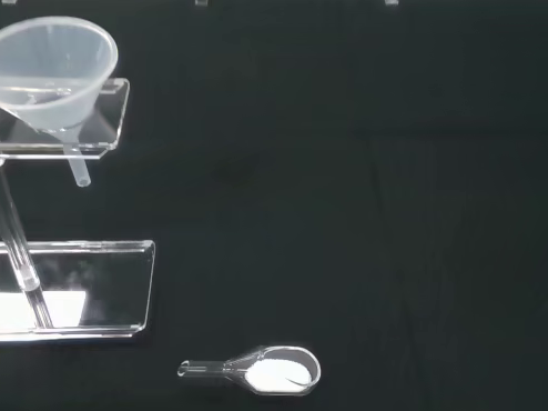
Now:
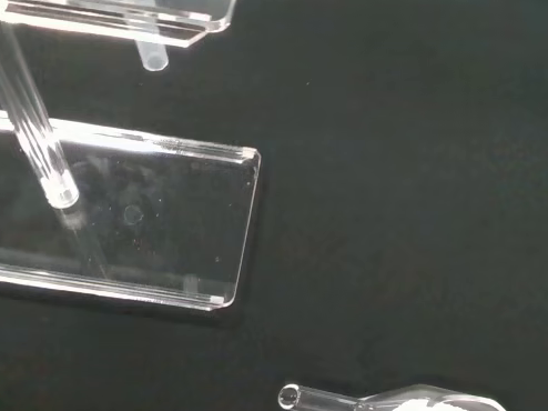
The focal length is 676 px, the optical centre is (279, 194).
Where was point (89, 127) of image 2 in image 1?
[41, 244]
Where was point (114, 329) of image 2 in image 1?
[70, 354]
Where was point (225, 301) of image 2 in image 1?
[140, 326]
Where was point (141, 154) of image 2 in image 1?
[78, 253]
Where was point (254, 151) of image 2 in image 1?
[151, 242]
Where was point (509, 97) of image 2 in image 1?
[308, 191]
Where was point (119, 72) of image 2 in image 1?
[57, 210]
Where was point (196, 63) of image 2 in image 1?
[108, 198]
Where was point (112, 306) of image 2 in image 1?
[68, 342]
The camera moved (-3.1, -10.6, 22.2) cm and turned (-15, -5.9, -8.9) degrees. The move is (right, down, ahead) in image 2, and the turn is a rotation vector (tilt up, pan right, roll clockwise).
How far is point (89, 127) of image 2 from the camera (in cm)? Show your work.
Same point in image 1: (41, 244)
Lens distortion: small
Corrected for the turn = (41, 244) rotated by (15, 5.9, 8.9) degrees = (122, 35)
Shift in y = 35 − 127 = -92 px
Pixels from centre = 35 − 194 = -159 px
Depth = (focal length × move down − pixels from centre × move ahead) / shift = (676 × (-10.6) − (-159) × 22.2) / (-92) = (-7165.6 − (-3529.8)) / (-92) = -3635.8 / (-92) = 39.5 cm
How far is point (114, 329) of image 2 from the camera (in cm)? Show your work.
Same point in image 1: (70, 354)
Lens distortion: small
Corrected for the turn = (70, 354) rotated by (15, 5.9, 8.9) degrees = (140, 146)
Shift in y = 146 − 329 = -183 px
Pixels from centre = 146 − 194 = -48 px
Depth = (focal length × move down − pixels from centre × move ahead) / shift = (676 × (-10.6) − (-48) × 22.2) / (-183) = (-7165.6 − (-1065.6)) / (-183) = -6100 / (-183) = 33.3 cm
